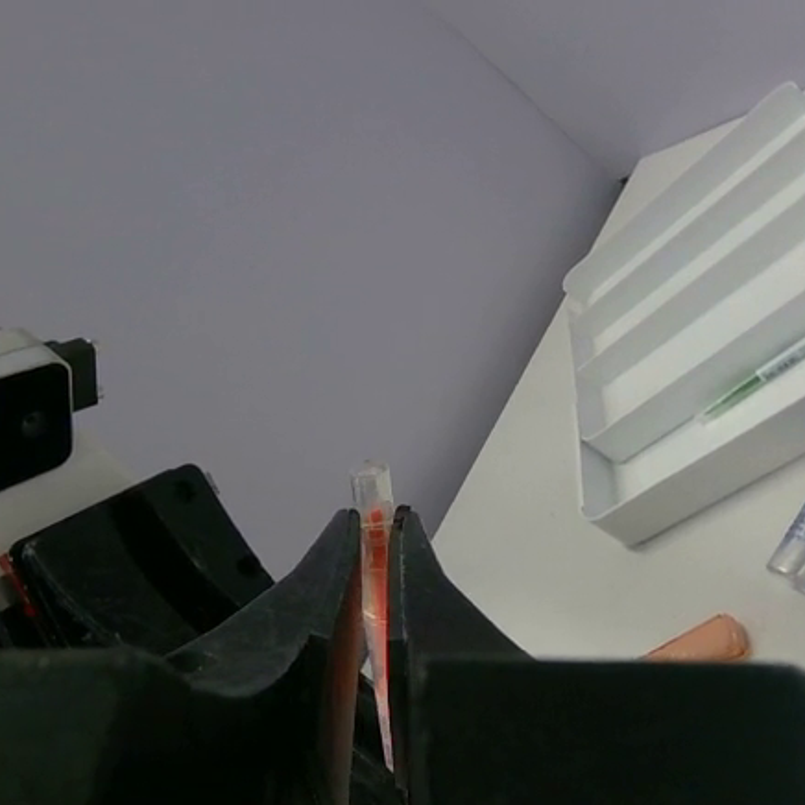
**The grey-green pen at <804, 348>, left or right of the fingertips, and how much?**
Right: 26.8 centimeters

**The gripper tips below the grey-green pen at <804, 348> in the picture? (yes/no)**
Yes

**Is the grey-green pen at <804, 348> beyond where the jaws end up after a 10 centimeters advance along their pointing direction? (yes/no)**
Yes

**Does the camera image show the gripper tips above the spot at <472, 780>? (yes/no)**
Yes

